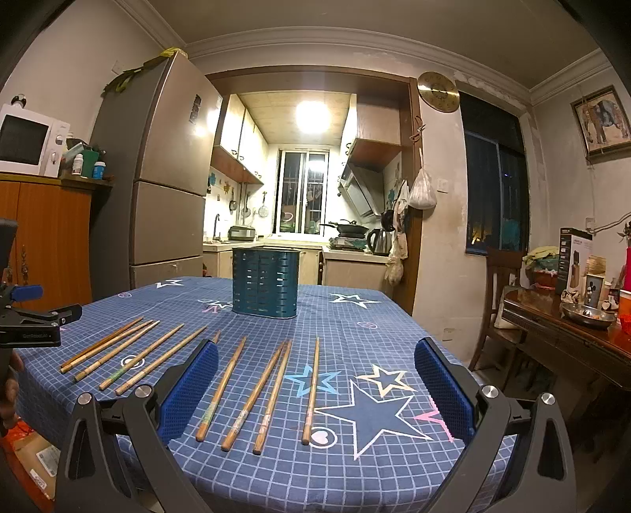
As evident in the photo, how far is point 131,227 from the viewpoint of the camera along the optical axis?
77.0cm

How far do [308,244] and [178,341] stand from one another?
2.91 metres

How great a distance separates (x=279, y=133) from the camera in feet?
9.92

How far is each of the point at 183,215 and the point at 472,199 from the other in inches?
72.21

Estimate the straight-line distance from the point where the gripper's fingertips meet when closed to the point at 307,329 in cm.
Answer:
32.3

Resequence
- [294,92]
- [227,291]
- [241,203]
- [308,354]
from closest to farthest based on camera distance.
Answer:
[308,354] < [227,291] < [294,92] < [241,203]

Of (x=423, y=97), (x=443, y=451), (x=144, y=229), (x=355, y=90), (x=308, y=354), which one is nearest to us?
(x=443, y=451)

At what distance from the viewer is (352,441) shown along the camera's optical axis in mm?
169

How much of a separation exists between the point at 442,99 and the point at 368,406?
6.326 feet

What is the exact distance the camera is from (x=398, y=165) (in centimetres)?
179.4

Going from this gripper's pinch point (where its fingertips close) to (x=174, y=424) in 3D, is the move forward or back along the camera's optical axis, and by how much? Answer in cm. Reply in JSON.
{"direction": "back", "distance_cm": 6.7}

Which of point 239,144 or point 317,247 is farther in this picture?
point 317,247

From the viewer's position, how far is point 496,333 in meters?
1.24

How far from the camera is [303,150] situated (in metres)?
3.48

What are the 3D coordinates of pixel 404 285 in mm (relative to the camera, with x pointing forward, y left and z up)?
(1536, -594, -107)

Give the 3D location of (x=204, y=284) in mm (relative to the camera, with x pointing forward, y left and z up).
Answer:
(763, 370, -52)

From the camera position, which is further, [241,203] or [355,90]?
[241,203]

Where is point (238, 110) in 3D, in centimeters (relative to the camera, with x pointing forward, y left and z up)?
(200.7, 76.9, 161.0)

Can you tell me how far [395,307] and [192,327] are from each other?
0.50 m

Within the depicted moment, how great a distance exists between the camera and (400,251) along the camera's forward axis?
1489 mm

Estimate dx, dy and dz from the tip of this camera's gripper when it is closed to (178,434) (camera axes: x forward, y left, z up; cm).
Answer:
(-6.6, 5.1, -2.4)

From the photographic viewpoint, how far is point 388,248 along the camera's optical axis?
5.917 feet

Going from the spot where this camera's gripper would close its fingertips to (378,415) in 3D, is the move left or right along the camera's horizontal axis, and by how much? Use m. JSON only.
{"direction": "right", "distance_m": 0.063}

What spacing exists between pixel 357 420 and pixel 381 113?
1990 millimetres

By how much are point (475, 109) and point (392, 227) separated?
133.3cm

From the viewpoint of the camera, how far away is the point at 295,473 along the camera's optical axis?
131mm
